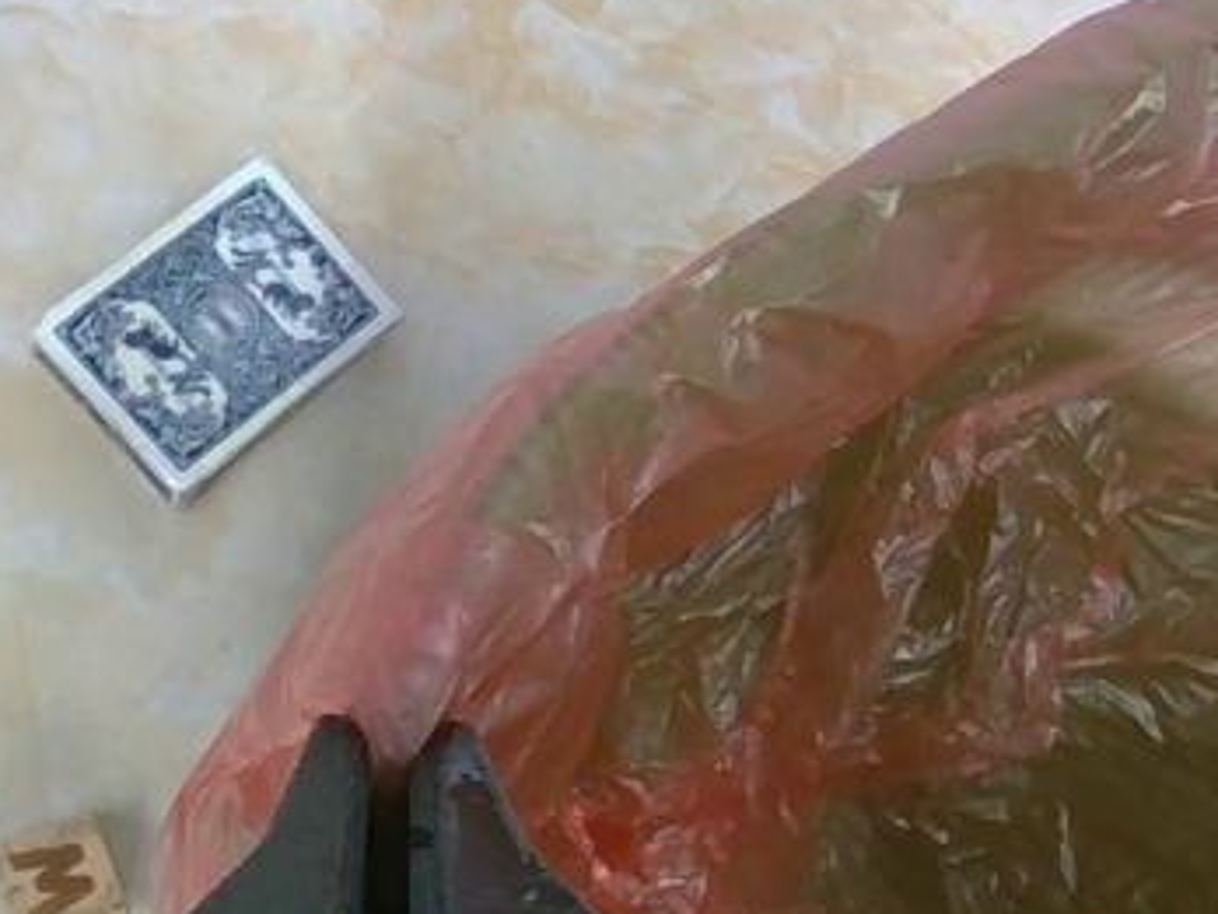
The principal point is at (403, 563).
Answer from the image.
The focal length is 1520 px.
Tell me the x, y and z of the playing card as seen from the camera, in cm, with x right, y forward, z up.
Answer: [-5.7, 44.1, 6.7]
